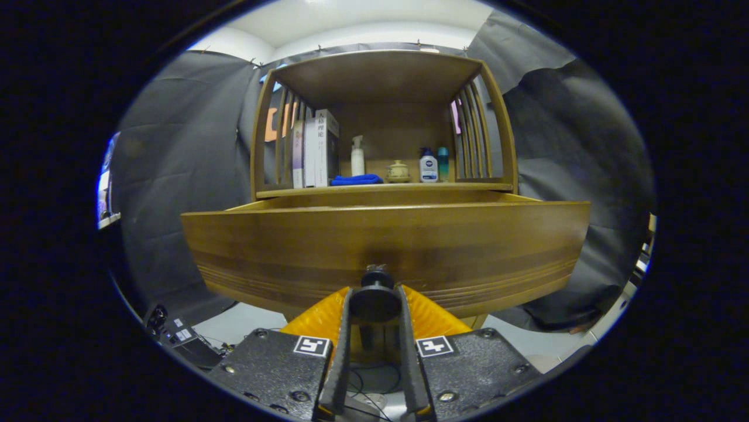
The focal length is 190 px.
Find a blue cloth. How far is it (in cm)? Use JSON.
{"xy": [367, 179], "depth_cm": 52.2}
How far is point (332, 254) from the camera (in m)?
0.143
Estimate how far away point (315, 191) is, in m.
0.332
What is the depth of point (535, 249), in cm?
13.5
